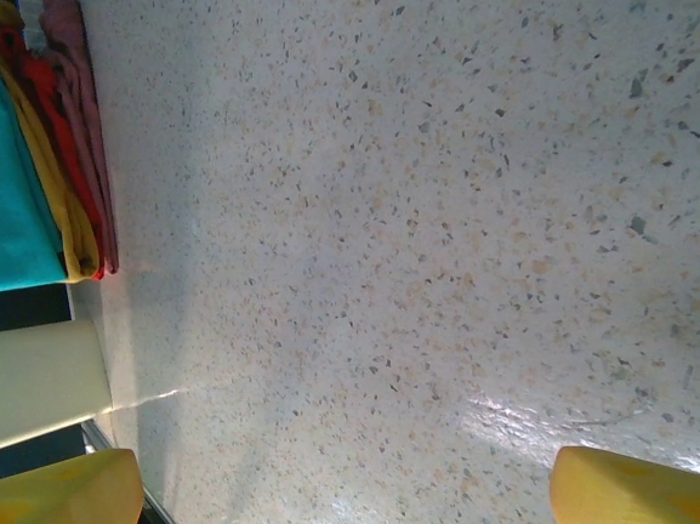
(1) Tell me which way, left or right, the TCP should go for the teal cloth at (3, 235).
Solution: left
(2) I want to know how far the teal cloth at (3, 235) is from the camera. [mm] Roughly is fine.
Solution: roughly 388 millimetres
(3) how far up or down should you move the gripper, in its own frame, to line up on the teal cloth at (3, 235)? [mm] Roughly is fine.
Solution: down by 55 millimetres
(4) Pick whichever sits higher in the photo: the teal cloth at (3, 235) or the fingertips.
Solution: the teal cloth at (3, 235)
